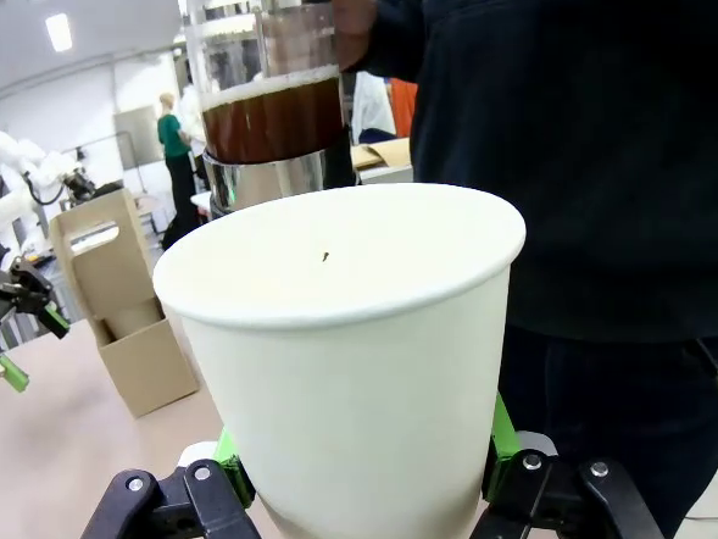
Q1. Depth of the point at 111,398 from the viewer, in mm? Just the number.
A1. 462

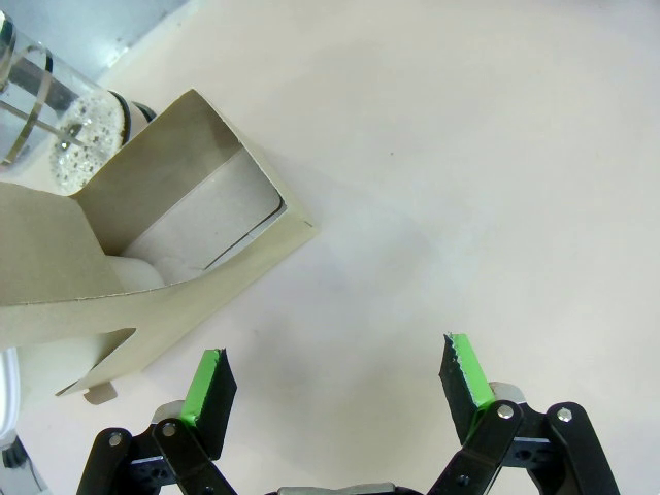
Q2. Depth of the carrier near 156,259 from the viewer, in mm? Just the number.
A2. 258

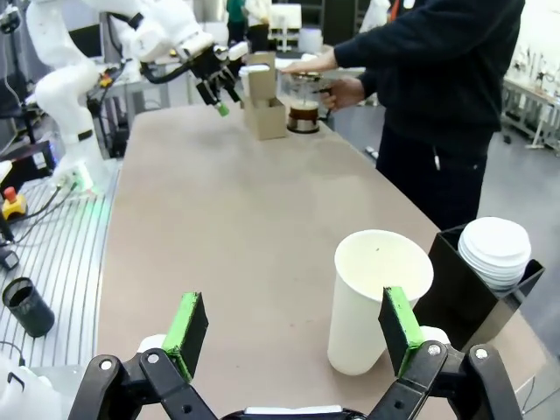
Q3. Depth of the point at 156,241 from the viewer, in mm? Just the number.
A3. 525

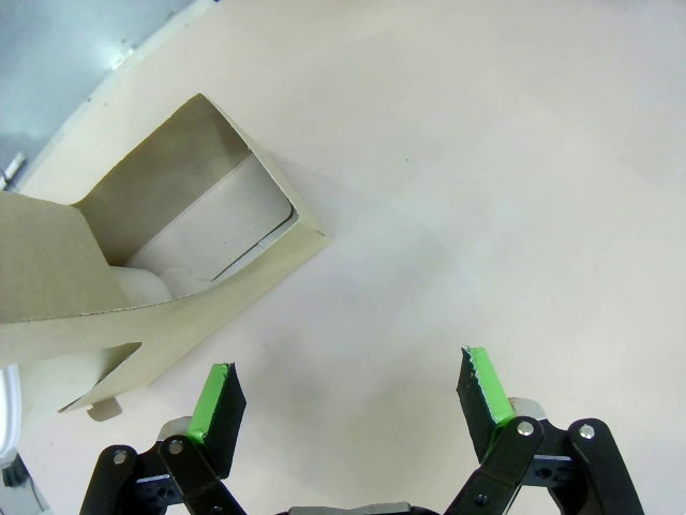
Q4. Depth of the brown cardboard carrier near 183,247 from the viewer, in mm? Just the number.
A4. 257

